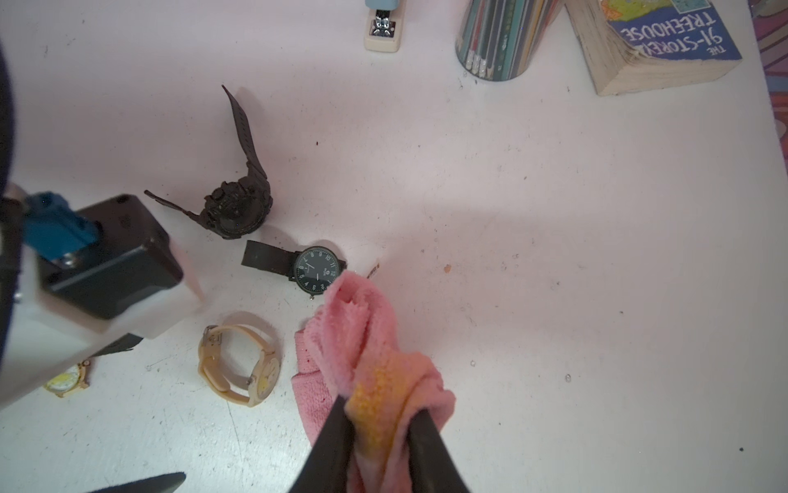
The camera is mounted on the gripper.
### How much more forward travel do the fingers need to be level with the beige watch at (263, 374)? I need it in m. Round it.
The beige watch at (263, 374) is 0.09 m ahead.

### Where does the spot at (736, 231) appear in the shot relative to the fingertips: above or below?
In the shot, the spot at (736, 231) is above the fingertips.

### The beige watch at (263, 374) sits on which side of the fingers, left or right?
Left!

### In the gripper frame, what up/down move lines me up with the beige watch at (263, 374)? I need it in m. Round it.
Go 0.09 m down.

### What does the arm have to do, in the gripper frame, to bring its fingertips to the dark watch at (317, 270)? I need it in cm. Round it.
Shift 6 cm left, 4 cm down and 14 cm forward.

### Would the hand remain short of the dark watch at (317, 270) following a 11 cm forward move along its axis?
yes

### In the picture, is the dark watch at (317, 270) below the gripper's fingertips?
No.

